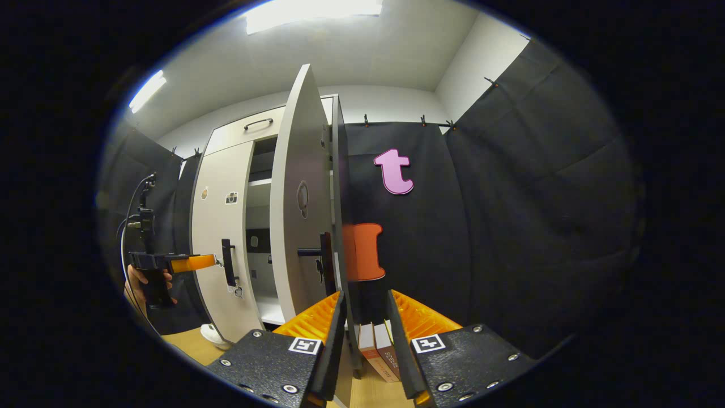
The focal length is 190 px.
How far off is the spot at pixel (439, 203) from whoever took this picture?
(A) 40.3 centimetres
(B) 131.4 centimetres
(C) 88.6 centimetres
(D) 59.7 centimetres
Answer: (C)
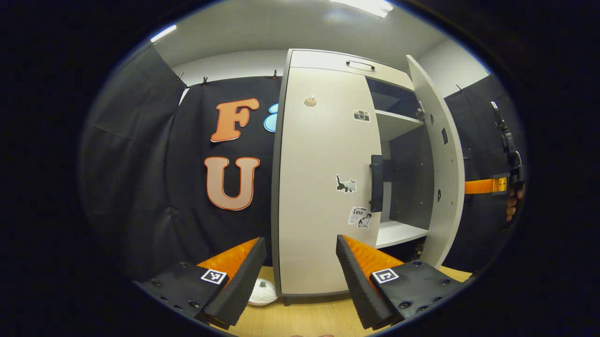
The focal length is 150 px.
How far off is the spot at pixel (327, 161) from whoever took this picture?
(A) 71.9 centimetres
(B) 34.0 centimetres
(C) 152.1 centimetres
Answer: (B)
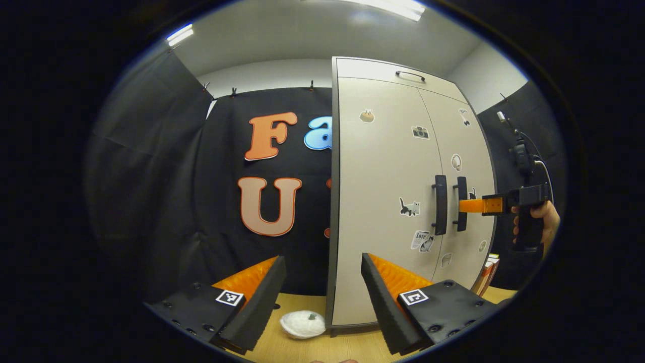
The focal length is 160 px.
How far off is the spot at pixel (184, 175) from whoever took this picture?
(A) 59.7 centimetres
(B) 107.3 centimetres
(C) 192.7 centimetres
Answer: (A)
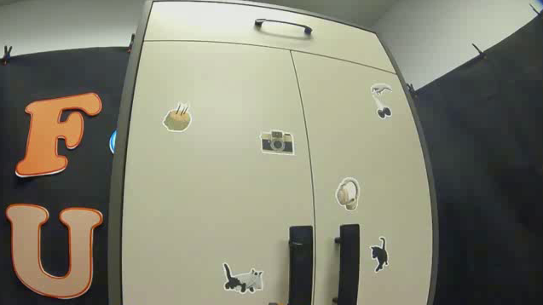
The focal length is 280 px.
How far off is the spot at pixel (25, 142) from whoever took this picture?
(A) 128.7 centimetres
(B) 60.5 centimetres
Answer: (B)
